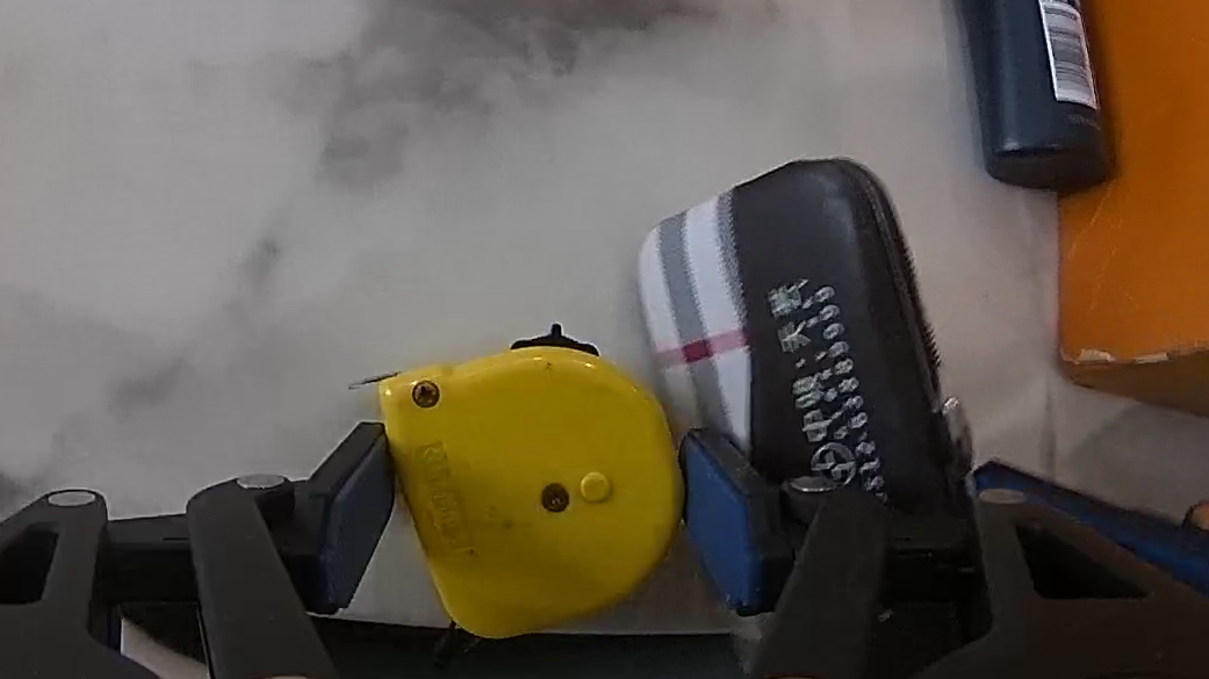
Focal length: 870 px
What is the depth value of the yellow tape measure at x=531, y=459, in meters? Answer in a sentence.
Along the camera's viewing axis, the yellow tape measure at x=531, y=459 is 0.143 meters out.

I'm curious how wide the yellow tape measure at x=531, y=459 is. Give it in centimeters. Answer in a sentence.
The width of the yellow tape measure at x=531, y=459 is 4.6 centimeters.

